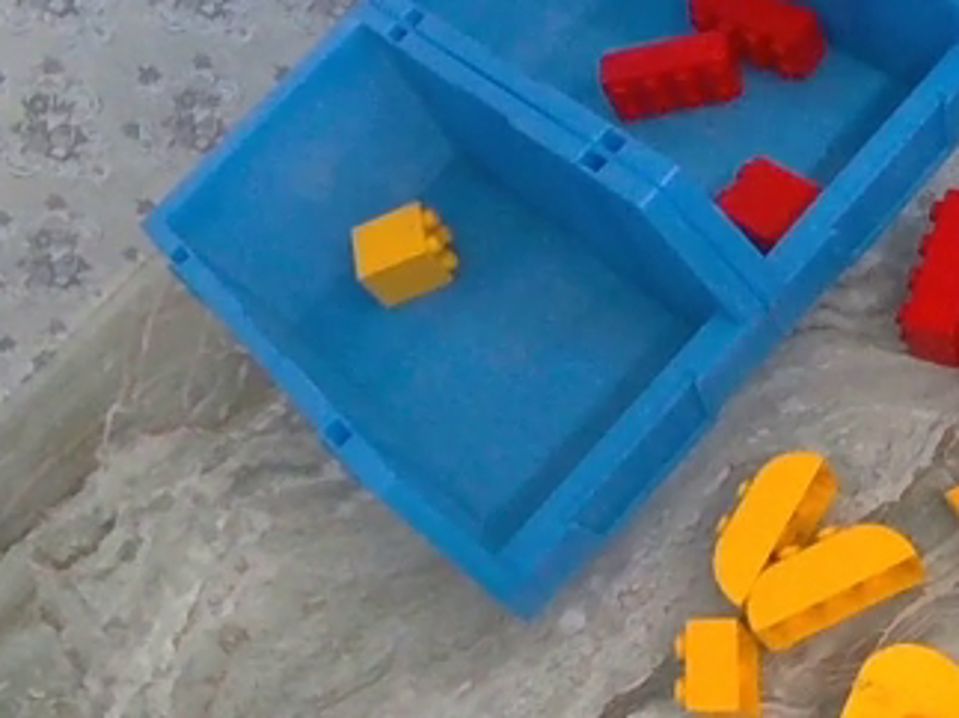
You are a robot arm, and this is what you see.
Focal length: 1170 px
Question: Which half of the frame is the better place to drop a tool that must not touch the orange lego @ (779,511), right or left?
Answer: Left.

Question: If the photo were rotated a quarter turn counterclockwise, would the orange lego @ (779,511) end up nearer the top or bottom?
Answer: Top.

